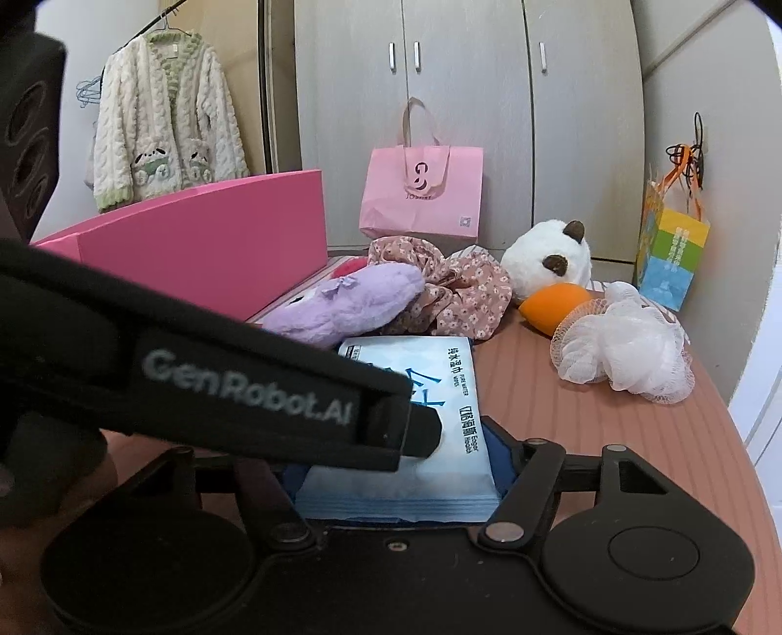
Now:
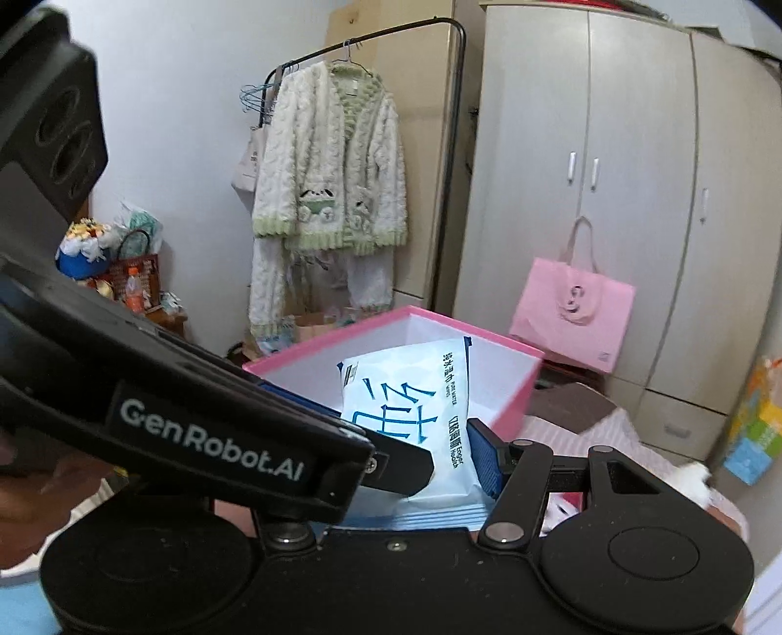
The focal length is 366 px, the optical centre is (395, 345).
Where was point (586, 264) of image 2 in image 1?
[426, 140]
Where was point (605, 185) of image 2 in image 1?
[431, 64]
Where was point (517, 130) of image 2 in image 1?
[333, 40]
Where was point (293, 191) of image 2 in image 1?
[125, 158]
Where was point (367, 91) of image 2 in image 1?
[188, 50]
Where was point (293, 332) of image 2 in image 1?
hidden
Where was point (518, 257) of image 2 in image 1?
[357, 156]
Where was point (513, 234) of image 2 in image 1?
[347, 136]
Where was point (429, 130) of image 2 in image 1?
[255, 70]
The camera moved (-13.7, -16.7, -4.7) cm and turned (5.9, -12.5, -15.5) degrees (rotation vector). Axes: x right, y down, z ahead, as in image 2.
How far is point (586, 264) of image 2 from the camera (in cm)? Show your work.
Same point in image 1: (426, 140)
Lens distortion: too large to triangulate
Depth: about 96.2 cm
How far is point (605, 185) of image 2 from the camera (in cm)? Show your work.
Same point in image 1: (431, 64)
Lens distortion: too large to triangulate
Depth: about 85.6 cm
